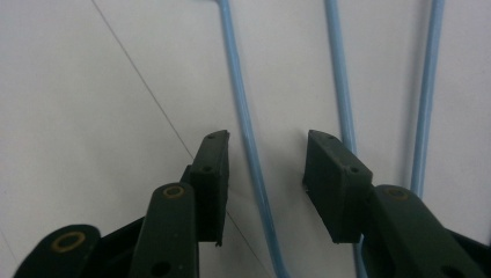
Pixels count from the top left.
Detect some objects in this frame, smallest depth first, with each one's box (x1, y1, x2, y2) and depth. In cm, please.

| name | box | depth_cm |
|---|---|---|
| blue plastic rod | [218, 0, 290, 278] | 11.3 |
| blue plastic rod | [410, 0, 445, 198] | 11.5 |
| blue plastic rod | [325, 0, 367, 278] | 11.7 |

